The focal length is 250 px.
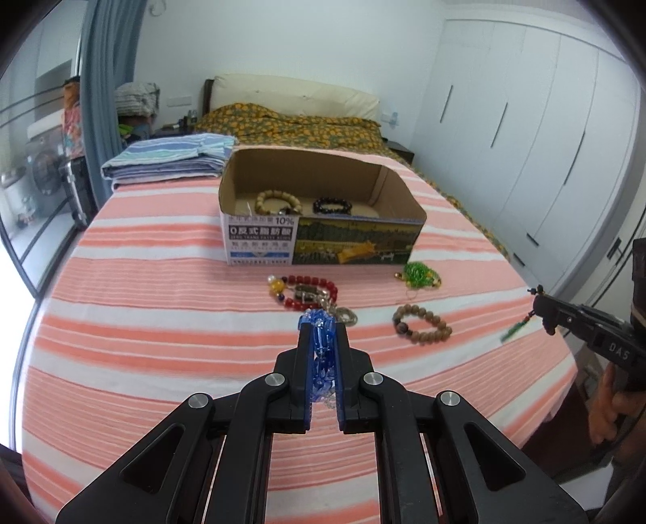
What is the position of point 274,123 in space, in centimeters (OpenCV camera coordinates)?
(-38.8, -121.0, 183.1)

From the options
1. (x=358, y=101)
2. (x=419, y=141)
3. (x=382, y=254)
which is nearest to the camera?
(x=382, y=254)

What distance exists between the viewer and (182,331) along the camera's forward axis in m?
0.228

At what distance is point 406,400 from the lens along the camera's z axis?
6.6 centimetres

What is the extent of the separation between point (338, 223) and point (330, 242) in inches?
1.19

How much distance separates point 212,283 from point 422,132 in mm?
3036

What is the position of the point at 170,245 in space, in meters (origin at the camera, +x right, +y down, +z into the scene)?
(-0.219, -0.031, 0.316)

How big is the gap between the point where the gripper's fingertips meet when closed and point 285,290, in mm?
176

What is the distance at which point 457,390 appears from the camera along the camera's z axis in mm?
231

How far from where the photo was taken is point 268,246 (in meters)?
0.303

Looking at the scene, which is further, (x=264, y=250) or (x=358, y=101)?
(x=358, y=101)

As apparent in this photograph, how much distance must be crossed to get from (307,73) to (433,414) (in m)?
2.644

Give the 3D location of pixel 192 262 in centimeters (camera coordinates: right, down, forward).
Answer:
(-17.0, -0.6, 30.0)

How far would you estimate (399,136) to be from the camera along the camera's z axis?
2.622m

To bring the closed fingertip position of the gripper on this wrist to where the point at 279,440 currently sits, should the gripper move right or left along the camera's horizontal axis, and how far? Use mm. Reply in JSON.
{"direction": "left", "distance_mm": 35}

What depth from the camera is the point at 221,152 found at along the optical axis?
0.500 m

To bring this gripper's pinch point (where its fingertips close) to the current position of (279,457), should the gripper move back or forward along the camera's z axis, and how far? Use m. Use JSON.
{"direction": "forward", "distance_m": 0.030}

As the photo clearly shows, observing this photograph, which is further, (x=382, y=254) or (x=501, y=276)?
(x=501, y=276)

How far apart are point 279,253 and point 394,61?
287.8 centimetres

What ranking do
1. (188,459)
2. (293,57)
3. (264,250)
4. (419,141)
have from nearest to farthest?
(188,459) < (264,250) < (293,57) < (419,141)

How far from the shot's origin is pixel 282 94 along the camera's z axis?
1.852 metres

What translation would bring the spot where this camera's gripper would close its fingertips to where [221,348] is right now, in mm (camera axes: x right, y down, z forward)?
(-100, 47, 96)

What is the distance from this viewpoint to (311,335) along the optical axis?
0.355 ft

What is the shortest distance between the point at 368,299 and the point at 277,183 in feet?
0.913

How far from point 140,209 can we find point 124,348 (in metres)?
0.286

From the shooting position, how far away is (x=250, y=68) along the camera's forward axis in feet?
5.582

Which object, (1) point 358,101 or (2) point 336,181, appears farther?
(1) point 358,101
